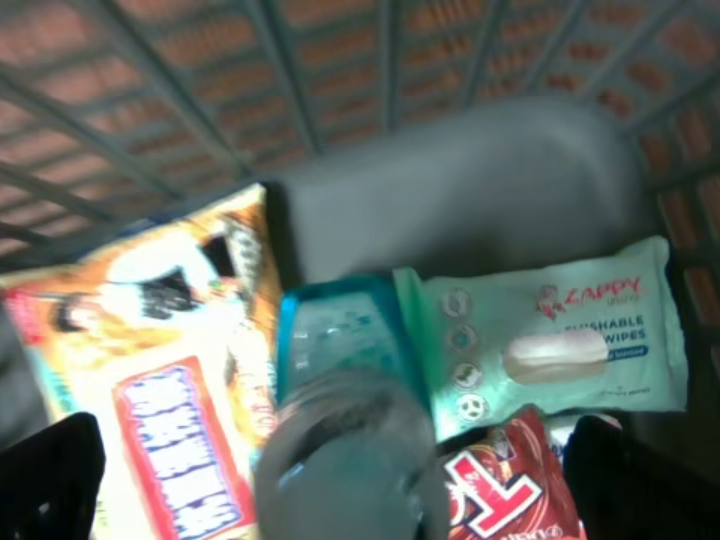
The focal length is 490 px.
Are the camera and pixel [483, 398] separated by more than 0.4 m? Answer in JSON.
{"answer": false}

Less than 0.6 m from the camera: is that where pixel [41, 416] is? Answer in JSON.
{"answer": true}

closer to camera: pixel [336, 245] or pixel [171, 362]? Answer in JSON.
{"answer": "pixel [171, 362]"}

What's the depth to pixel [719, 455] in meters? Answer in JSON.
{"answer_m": 0.229}

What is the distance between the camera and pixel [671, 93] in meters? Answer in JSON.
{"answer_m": 0.201}

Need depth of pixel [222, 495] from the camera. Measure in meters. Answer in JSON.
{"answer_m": 0.215}

